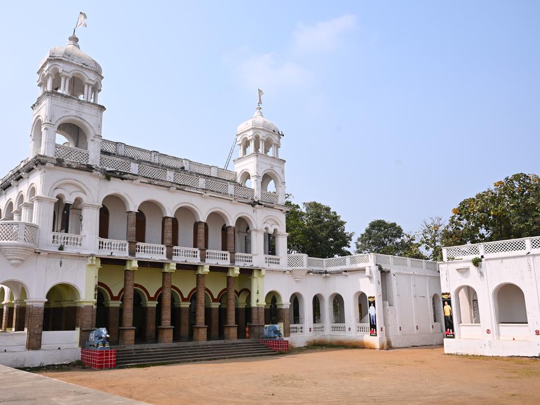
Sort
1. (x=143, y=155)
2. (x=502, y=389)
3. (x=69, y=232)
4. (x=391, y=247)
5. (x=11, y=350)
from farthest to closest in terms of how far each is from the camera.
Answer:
(x=391, y=247)
(x=143, y=155)
(x=69, y=232)
(x=11, y=350)
(x=502, y=389)

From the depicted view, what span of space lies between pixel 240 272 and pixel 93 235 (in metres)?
8.70

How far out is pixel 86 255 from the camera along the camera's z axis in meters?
19.0

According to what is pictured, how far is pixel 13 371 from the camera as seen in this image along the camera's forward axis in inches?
430

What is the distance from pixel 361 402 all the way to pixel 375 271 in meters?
15.9

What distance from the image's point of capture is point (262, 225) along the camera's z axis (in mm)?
26318

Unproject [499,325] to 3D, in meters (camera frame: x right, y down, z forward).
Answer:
(9.89, 5.31, 21.42)

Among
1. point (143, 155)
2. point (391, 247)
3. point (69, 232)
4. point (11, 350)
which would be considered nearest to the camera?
point (11, 350)

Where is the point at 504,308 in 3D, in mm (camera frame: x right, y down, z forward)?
(11200, 5070, 23722)

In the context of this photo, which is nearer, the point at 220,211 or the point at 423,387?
the point at 423,387

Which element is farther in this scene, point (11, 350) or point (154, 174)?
point (154, 174)

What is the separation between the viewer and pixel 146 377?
14.9 m

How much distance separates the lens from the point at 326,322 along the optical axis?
27.7 metres

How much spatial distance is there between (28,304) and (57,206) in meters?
4.88

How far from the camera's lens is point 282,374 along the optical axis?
15.6m

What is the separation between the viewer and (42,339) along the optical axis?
17187 millimetres

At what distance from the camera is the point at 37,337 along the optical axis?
55.9ft

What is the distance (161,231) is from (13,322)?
304 inches

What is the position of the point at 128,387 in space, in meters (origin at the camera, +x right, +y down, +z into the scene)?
(-3.79, 4.95, 12.84)

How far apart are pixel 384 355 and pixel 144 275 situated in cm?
1154

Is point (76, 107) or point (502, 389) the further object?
point (76, 107)

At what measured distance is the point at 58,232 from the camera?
1849 centimetres

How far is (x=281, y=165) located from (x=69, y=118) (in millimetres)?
12410
